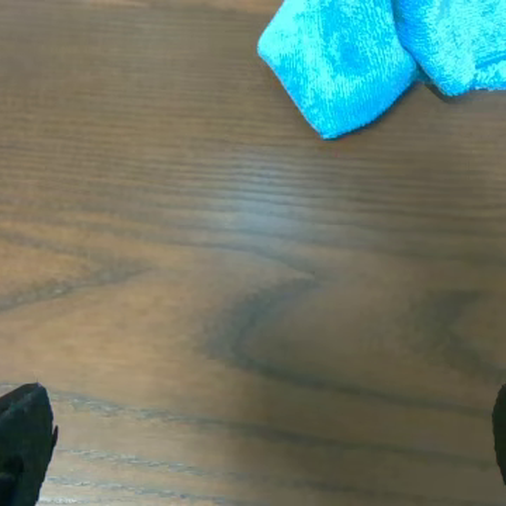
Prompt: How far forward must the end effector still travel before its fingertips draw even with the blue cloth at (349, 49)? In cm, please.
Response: 19.0 cm

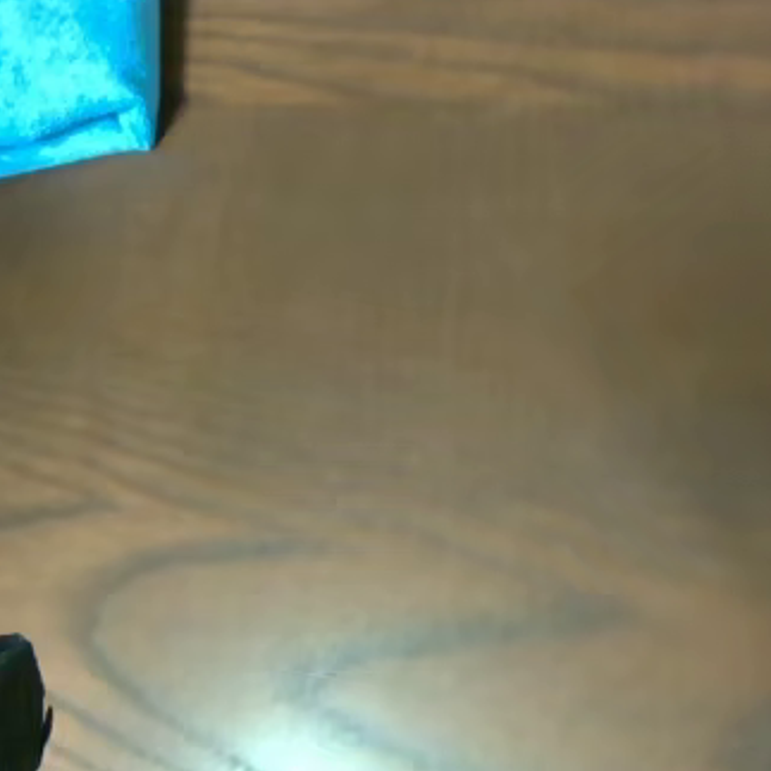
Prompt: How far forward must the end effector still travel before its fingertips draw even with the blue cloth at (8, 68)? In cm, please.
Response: 28.9 cm

